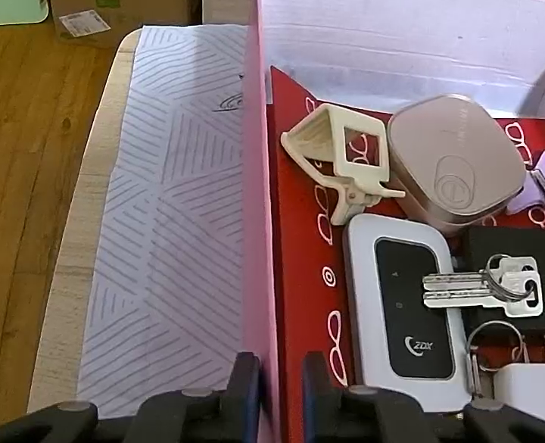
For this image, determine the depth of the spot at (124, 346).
I'd estimate 29 cm.

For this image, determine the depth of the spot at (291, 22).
I'd estimate 31 cm.

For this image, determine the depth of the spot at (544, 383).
I'd estimate 26 cm.

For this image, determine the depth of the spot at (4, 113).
I'd estimate 114 cm.

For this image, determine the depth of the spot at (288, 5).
I'd estimate 30 cm.

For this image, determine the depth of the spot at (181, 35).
I'd estimate 40 cm.

